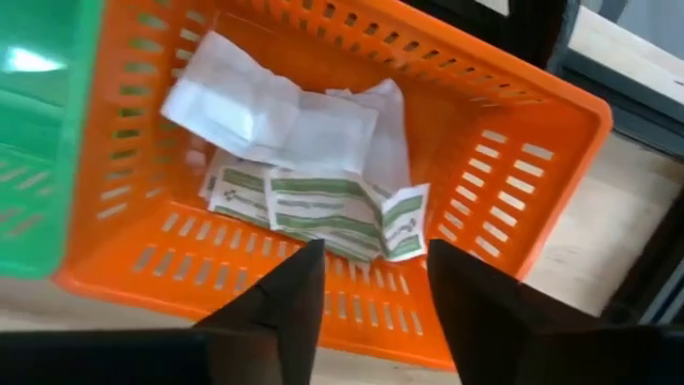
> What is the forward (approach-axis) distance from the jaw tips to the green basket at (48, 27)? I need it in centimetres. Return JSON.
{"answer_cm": 4.8}
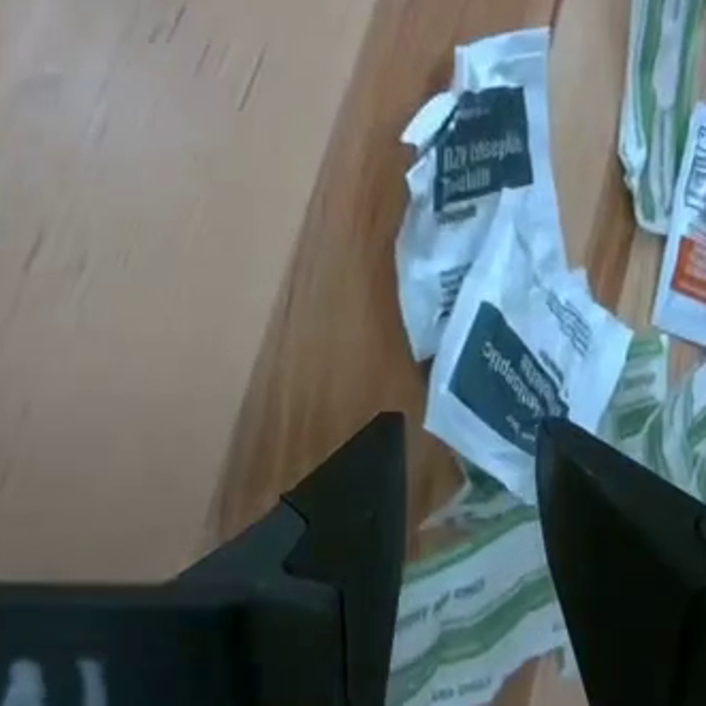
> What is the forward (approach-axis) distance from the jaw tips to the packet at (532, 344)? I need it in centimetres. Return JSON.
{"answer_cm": 3.5}
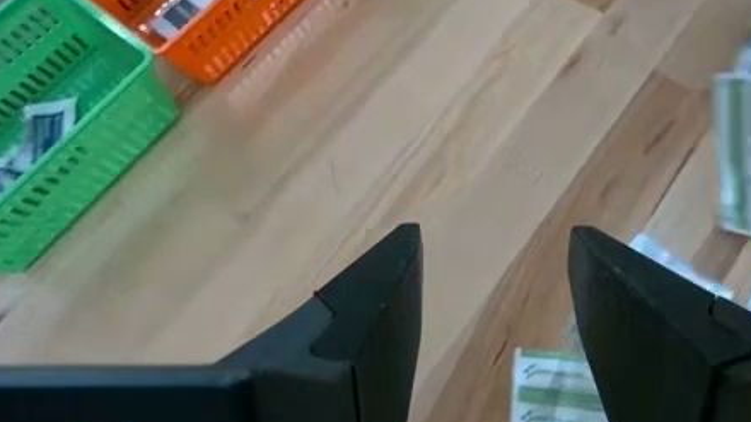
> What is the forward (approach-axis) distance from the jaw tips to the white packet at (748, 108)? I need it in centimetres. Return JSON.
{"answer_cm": 19.7}
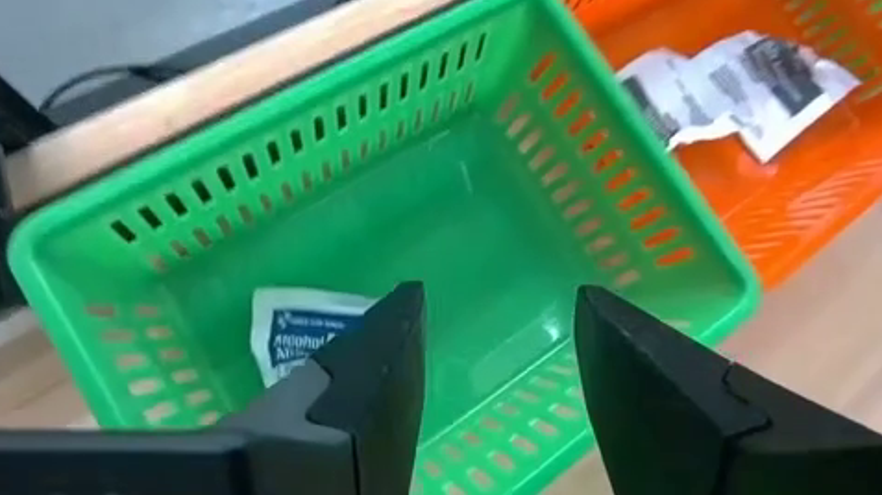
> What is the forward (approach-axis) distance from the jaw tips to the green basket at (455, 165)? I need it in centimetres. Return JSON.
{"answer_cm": 10.9}
